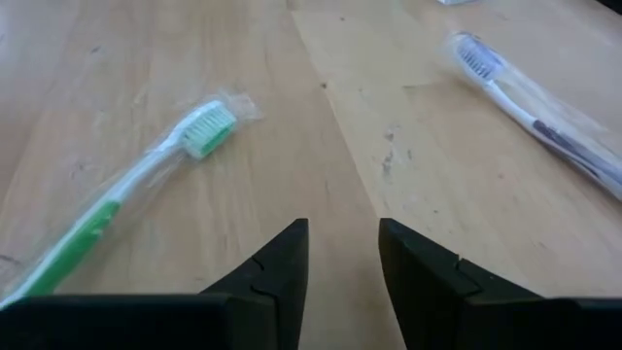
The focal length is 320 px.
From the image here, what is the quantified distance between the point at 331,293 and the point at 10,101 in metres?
0.174

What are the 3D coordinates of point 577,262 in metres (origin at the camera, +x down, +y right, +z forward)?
(0.034, 0.104, 0.122)

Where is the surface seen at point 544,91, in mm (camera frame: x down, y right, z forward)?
(-53, 145, 195)

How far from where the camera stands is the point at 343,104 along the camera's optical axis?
0.557ft

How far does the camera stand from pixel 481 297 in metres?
0.057

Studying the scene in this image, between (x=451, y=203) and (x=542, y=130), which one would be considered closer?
(x=451, y=203)

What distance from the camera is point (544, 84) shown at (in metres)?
0.200

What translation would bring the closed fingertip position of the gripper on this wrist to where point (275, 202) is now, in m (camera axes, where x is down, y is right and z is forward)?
(-0.008, -0.026, 0.018)

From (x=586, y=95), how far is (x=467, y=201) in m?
0.136

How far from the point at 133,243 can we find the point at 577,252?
171 millimetres

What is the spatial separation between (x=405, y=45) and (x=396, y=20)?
1.40 inches

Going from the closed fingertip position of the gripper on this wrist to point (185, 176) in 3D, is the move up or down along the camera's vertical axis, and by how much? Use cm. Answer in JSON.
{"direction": "up", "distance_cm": 1.9}

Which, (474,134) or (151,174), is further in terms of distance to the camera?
(474,134)

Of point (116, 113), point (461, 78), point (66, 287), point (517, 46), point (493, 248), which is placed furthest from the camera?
point (517, 46)

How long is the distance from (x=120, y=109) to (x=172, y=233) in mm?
78

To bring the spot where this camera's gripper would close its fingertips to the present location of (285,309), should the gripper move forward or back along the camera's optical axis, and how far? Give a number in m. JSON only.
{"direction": "back", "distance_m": 0.044}

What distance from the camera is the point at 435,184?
14.1 centimetres

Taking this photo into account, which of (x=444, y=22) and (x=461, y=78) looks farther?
(x=444, y=22)

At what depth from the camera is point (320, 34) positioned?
215 millimetres

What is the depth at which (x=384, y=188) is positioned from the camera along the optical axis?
0.137 meters

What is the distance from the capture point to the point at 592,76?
0.211 metres

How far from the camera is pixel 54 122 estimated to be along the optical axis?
0.143m

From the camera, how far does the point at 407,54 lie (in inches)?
8.20

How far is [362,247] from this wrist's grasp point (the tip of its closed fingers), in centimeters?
1.5

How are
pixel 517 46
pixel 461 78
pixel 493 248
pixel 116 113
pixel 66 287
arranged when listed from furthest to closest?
pixel 517 46 → pixel 461 78 → pixel 116 113 → pixel 493 248 → pixel 66 287

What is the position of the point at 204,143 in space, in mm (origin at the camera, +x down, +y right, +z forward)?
(-15, -47, 136)

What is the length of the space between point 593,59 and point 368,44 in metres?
0.166
